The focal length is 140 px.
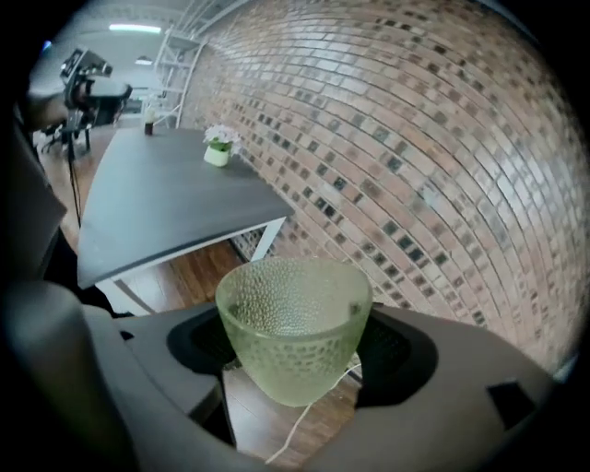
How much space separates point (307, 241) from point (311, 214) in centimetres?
14.4

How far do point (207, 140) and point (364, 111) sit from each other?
2.425 ft

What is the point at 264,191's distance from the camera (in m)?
0.689

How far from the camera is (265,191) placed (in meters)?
0.697

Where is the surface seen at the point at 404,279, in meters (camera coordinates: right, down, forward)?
(0.452, 0.199, 0.471)

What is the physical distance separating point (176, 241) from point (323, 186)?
56.4 centimetres

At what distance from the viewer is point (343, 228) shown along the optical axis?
1.893ft

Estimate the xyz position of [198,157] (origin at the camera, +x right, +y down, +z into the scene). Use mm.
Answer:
(-536, -415, 623)

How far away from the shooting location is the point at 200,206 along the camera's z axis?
1.387 feet

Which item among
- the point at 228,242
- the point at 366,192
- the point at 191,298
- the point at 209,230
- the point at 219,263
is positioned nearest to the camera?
the point at 209,230

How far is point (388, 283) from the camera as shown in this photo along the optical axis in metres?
0.516

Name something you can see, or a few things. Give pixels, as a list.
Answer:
- pale green dimpled glass cup [296,323]

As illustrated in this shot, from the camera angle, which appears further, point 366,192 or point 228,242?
point 228,242

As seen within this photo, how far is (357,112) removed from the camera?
0.402m

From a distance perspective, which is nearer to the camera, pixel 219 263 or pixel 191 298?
pixel 191 298

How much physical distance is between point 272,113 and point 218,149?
34.4cm

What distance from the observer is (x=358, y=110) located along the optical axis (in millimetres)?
395

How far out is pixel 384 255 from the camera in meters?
0.500
